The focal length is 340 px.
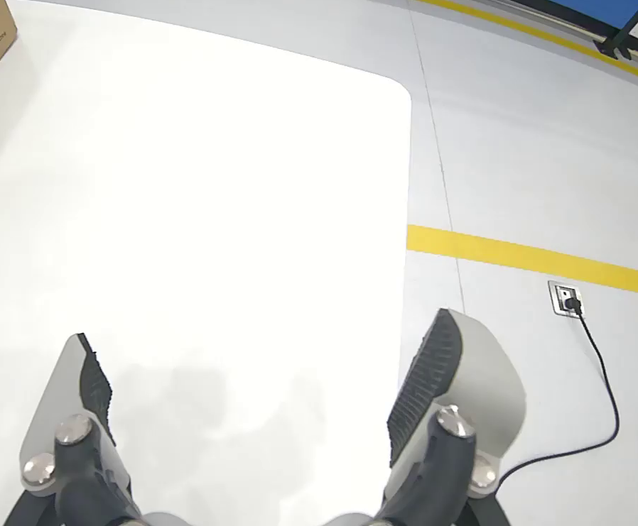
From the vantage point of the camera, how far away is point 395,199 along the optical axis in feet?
1.069

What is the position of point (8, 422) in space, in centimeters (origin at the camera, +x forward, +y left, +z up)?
(17.2, 18.6, -9.6)

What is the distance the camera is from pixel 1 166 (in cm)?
25.1

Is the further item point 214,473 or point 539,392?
point 539,392

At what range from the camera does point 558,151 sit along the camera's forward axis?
1.558 metres

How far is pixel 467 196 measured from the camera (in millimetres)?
1262

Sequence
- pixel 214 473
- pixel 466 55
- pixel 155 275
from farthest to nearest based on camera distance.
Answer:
pixel 466 55 > pixel 155 275 > pixel 214 473

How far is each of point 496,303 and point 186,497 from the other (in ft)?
3.348

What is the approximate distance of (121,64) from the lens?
33.7 cm

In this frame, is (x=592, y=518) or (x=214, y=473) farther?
(x=592, y=518)

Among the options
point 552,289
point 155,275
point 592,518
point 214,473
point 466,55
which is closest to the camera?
point 214,473

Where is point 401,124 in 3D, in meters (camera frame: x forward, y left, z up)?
(0.381, -0.083, 0.141)

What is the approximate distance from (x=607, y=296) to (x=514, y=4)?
182.5cm

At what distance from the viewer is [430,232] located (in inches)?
44.19

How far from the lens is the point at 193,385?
8.18 inches

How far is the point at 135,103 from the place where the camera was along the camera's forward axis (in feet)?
1.033

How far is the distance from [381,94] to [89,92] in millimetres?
298

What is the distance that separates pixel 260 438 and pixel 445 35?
2.169 meters

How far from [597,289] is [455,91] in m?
0.979

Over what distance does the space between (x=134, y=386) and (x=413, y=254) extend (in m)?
0.943

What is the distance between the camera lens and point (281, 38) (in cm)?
153.8

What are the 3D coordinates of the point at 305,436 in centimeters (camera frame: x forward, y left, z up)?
(21.0, 0.9, -11.3)
